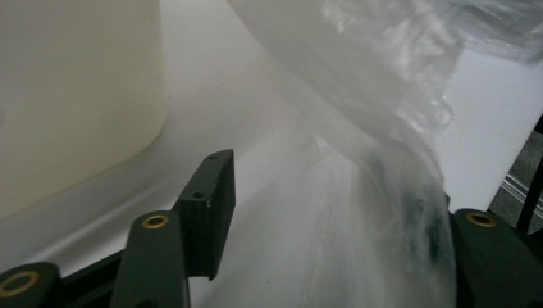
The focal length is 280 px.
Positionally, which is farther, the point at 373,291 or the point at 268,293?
the point at 268,293

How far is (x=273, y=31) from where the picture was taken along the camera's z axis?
212mm

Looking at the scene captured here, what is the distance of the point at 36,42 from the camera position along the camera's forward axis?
0.215 ft

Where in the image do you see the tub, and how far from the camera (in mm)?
(69, 90), 81 mm

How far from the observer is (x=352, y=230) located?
11.4cm

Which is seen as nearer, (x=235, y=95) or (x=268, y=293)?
(x=268, y=293)

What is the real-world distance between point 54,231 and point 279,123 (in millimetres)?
117

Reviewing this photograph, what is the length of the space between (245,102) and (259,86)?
1.7 cm

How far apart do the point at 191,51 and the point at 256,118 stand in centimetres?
6.7

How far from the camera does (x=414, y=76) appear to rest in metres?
0.216

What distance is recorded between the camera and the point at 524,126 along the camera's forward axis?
0.673 ft

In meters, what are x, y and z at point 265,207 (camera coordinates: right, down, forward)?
(-0.003, 0.026, 0.134)

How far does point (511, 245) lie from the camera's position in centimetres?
5.7

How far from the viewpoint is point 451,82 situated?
0.218m

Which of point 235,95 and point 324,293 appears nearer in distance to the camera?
point 324,293

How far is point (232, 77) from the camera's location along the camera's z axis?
6.97 inches

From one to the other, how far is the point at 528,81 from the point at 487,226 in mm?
259

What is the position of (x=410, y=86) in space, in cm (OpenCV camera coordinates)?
(10.4, -5.1, 20.8)
